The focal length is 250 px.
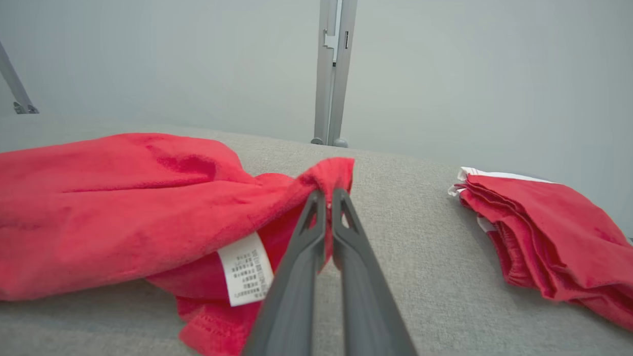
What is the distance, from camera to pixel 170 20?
597 mm

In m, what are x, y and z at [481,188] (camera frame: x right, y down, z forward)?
(0.163, 0.010, 0.245)

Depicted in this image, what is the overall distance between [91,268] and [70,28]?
0.874 m

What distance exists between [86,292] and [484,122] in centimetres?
76.0

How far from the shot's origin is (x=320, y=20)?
549mm

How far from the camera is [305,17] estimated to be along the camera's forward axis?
550mm

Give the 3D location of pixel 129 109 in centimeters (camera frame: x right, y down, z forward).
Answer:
(-56.5, -20.8, 75.2)

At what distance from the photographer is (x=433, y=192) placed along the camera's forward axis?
12.15 inches

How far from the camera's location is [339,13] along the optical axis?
0.542m

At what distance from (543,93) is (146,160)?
0.770 metres

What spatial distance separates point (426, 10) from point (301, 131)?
40.0 centimetres

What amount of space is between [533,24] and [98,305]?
79.0 centimetres

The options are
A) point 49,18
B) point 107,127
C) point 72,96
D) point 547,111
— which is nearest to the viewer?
point 107,127

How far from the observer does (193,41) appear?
61.6 centimetres

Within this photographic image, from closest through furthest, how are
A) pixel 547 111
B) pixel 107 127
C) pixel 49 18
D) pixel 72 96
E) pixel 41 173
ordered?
pixel 41 173 → pixel 107 127 → pixel 547 111 → pixel 49 18 → pixel 72 96

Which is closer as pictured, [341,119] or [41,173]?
[41,173]

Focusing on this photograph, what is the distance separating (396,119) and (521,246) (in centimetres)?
50.8

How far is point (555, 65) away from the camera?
0.518m

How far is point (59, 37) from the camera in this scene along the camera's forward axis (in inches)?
26.01

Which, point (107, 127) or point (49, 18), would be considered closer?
point (107, 127)

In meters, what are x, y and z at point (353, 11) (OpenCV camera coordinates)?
(0.080, -0.360, 0.536)

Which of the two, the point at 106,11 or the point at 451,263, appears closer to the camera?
the point at 451,263

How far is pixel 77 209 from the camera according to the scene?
14.9 cm
